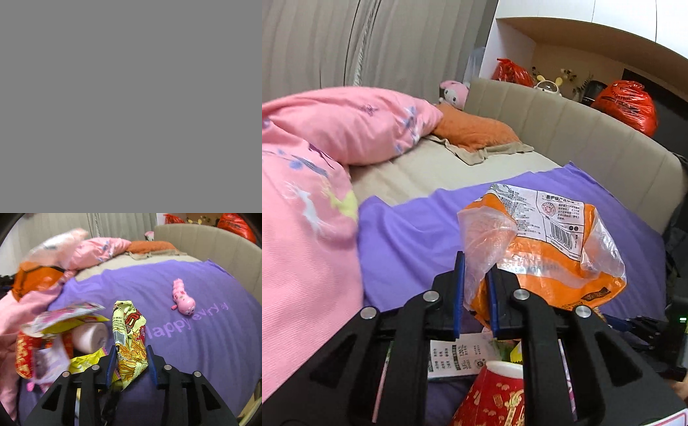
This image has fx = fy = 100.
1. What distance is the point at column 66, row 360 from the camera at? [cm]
9.7 cm
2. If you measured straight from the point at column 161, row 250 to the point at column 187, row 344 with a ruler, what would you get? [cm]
70.1 cm
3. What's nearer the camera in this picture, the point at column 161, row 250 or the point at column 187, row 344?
the point at column 187, row 344
